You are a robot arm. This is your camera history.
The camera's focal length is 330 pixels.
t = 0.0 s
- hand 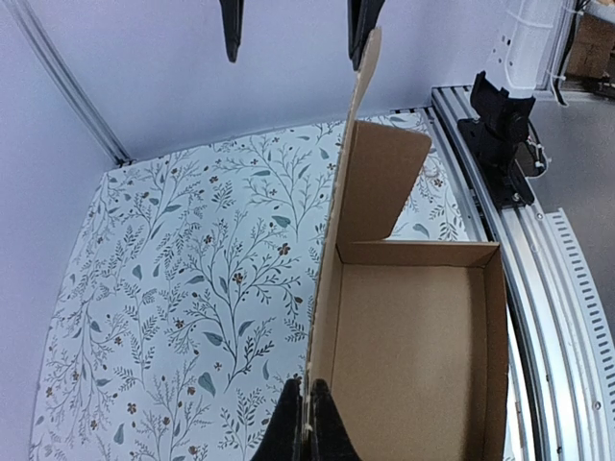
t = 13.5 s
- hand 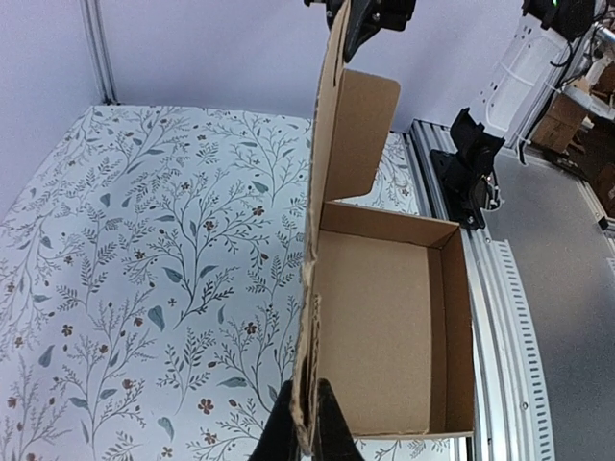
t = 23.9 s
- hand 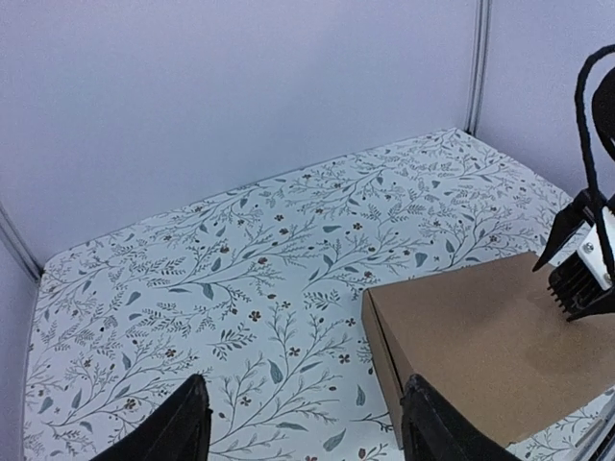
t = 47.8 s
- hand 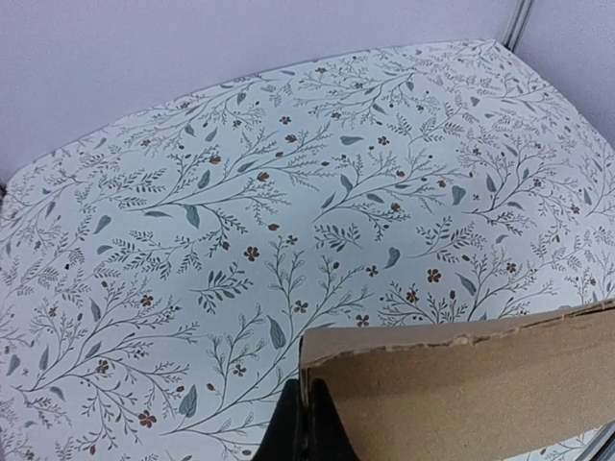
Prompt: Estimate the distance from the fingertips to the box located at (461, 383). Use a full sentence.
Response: From the fingertips, the distance to the box located at (461, 383) comes to 2.8 inches.

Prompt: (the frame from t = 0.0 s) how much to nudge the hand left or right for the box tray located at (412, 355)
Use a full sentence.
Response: With respect to the gripper tips, the lateral displacement of the box tray located at (412, 355) is 4.6 inches to the right.

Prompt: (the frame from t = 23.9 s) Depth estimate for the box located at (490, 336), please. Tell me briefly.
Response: The depth of the box located at (490, 336) is 10.4 inches.

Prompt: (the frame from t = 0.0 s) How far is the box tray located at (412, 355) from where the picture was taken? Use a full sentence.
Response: As far as I can tell, the box tray located at (412, 355) is 12.9 inches from the camera.

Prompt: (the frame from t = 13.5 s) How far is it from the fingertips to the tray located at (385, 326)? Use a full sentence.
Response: The gap between the jaw tips and the tray located at (385, 326) is about 12.1 inches.

